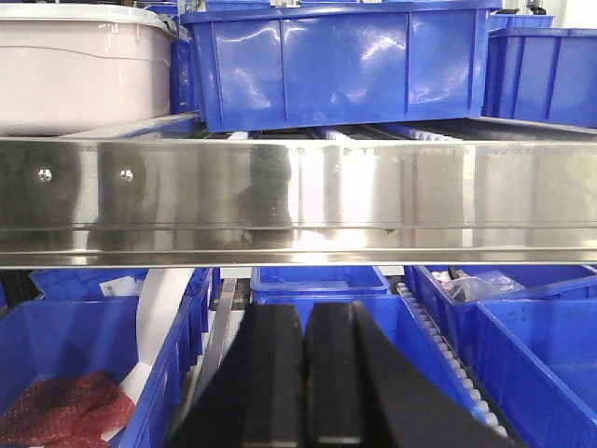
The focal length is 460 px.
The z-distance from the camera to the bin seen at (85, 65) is 54.6 cm.
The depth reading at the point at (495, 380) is 86.2 cm.
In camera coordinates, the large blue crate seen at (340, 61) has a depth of 67.9 cm.
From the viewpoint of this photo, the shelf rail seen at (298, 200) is 34.8 cm away.
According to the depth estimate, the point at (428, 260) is 36.7 cm from the camera.
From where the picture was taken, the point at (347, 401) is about 8.1 cm away.
